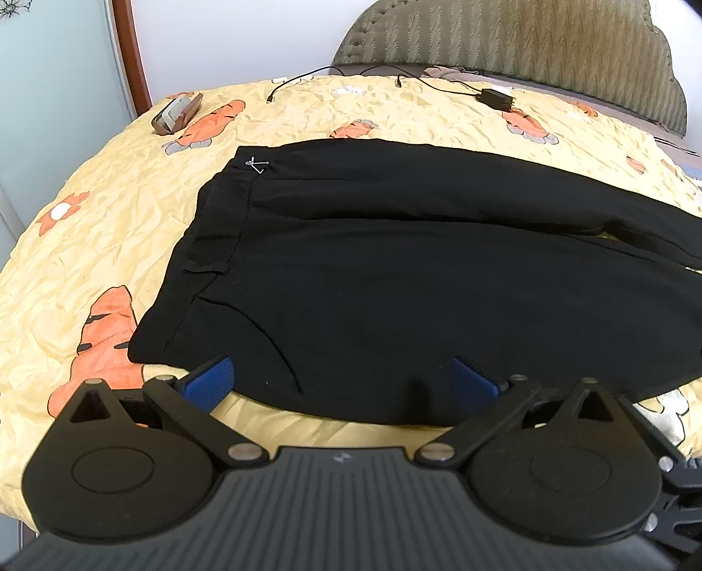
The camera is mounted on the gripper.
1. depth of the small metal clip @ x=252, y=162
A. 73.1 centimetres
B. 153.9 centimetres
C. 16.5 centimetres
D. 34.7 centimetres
D
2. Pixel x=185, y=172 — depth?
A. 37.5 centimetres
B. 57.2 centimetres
A
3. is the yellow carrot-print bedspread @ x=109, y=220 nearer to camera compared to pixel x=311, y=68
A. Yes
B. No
A
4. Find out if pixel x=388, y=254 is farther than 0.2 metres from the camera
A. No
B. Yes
B
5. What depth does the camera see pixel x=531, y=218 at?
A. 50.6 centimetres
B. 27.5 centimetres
B
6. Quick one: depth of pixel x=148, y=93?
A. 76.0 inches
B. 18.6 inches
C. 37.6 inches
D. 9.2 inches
C
